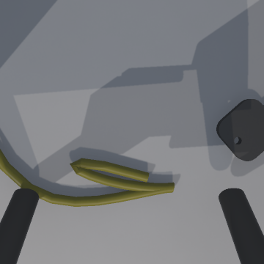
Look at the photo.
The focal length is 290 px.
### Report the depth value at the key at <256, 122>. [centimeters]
The depth is 14.6 centimeters.

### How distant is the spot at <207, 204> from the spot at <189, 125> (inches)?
~1.7 inches

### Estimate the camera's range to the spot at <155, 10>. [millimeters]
142 millimeters from the camera.

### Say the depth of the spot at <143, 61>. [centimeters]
About 14.4 centimeters from the camera.

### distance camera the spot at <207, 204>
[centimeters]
About 15.3 centimeters.

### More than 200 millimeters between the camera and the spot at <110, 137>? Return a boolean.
False

